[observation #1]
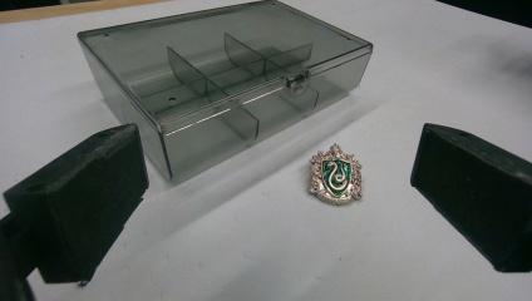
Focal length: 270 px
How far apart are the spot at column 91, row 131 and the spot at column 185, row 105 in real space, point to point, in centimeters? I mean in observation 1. 6.8
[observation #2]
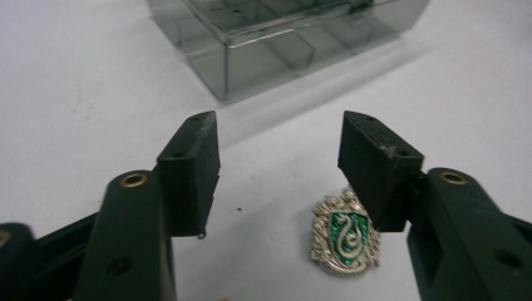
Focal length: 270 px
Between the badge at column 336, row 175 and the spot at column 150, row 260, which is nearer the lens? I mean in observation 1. spot at column 150, row 260
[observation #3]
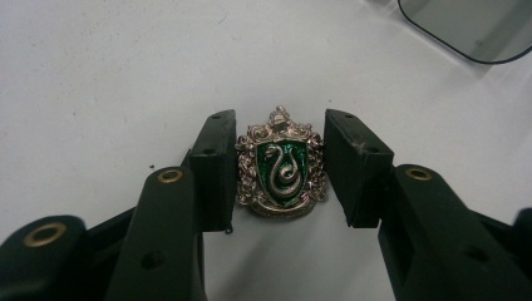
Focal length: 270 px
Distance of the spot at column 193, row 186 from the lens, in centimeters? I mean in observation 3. 6.8
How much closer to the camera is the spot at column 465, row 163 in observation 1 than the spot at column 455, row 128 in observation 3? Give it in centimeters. 4.8
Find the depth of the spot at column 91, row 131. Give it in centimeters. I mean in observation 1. 18.9
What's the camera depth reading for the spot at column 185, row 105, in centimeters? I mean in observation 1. 21.7
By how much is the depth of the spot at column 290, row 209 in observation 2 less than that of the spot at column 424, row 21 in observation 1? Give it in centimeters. 31.8
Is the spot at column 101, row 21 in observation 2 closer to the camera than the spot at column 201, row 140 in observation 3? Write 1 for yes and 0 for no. 0
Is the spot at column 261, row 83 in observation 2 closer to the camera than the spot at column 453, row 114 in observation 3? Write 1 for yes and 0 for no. 0
